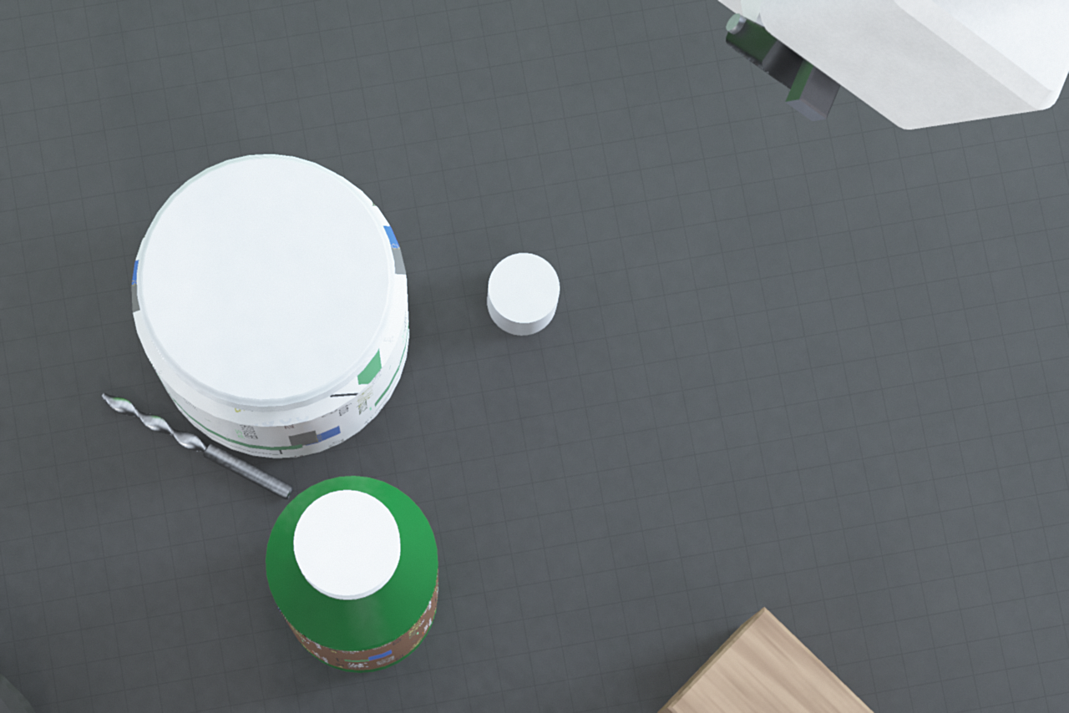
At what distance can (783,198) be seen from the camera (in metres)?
1.005

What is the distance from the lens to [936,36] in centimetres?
56.6

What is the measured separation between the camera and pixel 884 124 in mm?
1011

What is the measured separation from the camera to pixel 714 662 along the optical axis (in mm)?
907

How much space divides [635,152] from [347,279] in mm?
152

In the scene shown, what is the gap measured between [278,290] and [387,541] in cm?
11.5

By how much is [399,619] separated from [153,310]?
128 mm

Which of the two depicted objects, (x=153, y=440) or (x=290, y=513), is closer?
(x=290, y=513)

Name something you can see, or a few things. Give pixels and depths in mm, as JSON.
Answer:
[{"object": "bottle", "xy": [354, 573], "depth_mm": 812}]

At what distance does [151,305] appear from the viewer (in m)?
0.892

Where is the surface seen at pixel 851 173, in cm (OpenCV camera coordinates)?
(11.2, -6.5, 100.8)

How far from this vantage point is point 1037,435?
99.3cm

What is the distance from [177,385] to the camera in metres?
0.907

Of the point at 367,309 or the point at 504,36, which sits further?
the point at 504,36

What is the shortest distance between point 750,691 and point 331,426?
6.35 inches

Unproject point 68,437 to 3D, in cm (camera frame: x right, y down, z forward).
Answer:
(-16.0, 2.8, 98.2)

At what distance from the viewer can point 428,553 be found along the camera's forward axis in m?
0.857
